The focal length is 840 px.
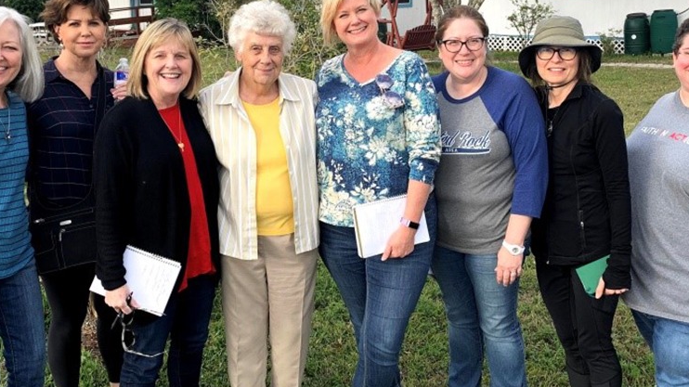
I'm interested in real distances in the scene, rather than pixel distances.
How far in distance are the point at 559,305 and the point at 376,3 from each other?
1385 millimetres

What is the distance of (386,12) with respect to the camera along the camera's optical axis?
24.6 m

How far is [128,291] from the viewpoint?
3043mm

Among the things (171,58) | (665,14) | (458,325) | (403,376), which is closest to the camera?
(171,58)

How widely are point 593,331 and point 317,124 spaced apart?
1346 millimetres

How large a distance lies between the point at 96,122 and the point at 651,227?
2.12 meters

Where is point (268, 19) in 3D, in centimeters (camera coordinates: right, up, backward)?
(-28, 64, -313)

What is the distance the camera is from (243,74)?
324 centimetres

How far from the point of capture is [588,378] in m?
3.44

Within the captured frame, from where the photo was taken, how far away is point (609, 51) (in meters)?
20.6

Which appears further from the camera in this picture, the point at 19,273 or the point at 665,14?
the point at 665,14

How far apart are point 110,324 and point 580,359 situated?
6.41 ft

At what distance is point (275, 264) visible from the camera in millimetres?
3376

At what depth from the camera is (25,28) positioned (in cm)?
303

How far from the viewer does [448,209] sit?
333cm

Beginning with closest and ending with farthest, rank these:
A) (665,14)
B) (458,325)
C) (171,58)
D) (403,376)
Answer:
(171,58) → (458,325) → (403,376) → (665,14)

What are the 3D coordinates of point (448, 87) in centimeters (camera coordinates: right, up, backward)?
(41, 42, -333)

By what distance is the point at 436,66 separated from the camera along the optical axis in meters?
18.2

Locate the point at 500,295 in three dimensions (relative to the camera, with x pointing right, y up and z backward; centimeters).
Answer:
(62, -41, -333)

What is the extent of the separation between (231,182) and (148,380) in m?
0.84

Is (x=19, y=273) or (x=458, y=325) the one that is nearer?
(x=19, y=273)

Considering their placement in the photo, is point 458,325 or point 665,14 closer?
point 458,325

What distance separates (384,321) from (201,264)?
752 millimetres
